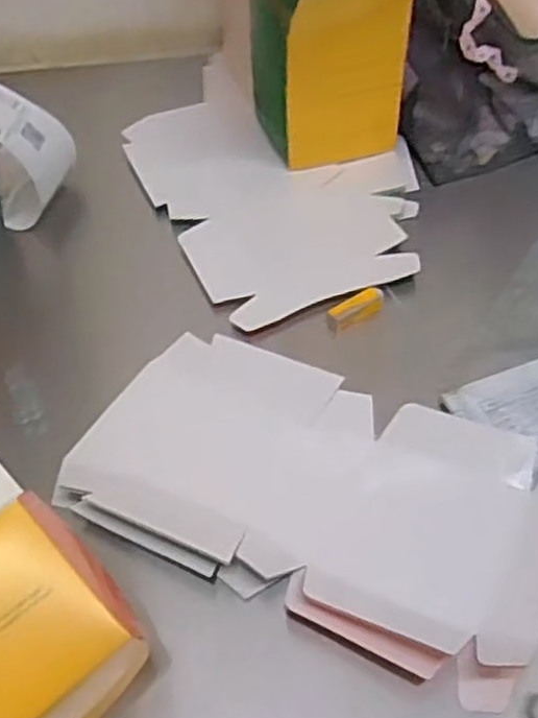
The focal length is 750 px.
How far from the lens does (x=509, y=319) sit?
0.604 m

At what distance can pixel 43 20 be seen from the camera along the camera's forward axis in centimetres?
86.6

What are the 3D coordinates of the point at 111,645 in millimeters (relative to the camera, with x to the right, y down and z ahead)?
(-77, 141, 349)

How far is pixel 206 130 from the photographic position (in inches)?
31.08

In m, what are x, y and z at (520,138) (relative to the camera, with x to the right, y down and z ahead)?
(0.239, -0.201, 0.759)

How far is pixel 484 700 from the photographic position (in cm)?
39.6

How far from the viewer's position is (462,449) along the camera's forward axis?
50.2cm

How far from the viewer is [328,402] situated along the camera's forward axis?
538 millimetres

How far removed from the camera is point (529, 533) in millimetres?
456

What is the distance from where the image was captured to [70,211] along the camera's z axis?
72.8 cm

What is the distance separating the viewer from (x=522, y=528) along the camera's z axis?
0.460 metres

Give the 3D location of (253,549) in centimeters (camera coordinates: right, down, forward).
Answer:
(-1.0, 12.6, 47.6)
